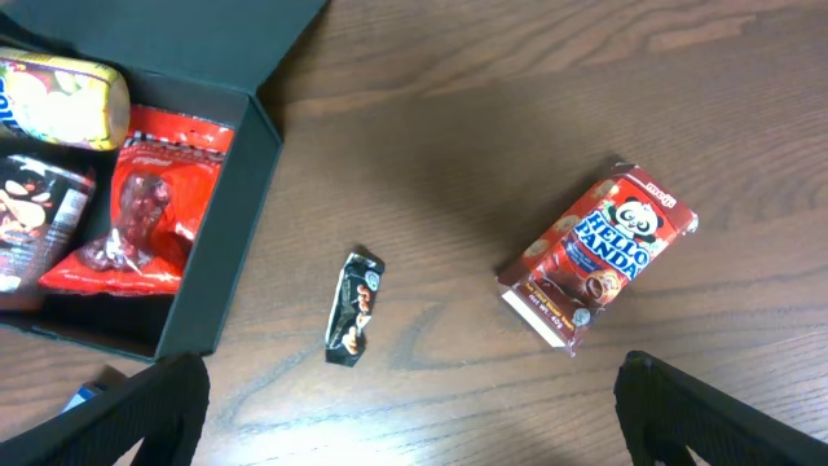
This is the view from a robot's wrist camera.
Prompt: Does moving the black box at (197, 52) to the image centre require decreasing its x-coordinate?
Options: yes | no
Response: no

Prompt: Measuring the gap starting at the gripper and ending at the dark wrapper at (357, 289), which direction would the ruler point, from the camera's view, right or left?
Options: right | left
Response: left

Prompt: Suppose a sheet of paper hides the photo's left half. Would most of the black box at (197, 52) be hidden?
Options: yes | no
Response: yes

